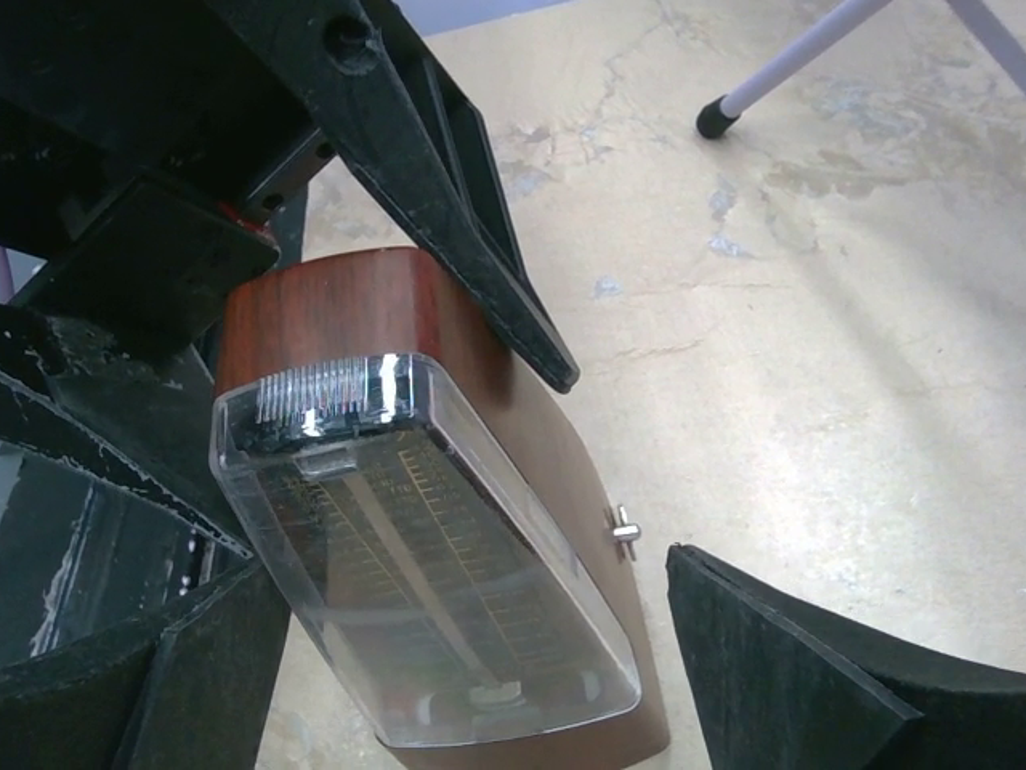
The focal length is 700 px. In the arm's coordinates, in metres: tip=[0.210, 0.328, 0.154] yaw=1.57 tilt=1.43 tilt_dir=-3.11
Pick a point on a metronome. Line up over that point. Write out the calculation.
Metronome: at (401, 464)
Spot straight below the gripper: (480, 564)
Offset right in the picture: about -0.003 m
Offset up in the picture: about -0.006 m (measured parallel to the ground, though from here the point appears above the landing spot)
Picture right, in the arm's axes = (cos(yaw), sin(yaw)) = (cos(1.57), sin(1.57)) = (0.001, 1.000)
Picture up, in the arm's axes = (-sin(yaw), cos(yaw)) = (-1.000, 0.001)
Move = offset right * picture right + offset up * picture up = -0.003 * (0.001, 1.000) + (-0.006) * (-1.000, 0.001) = (0.006, -0.003) m
New position = tip + move = (0.210, 0.328) + (0.006, -0.003) = (0.216, 0.325) m
Distance to move = sqrt(0.006^2 + (-0.003)^2) = 0.007 m
Lined up already (within 0.02 m)? 0.007 < 0.02, so yes
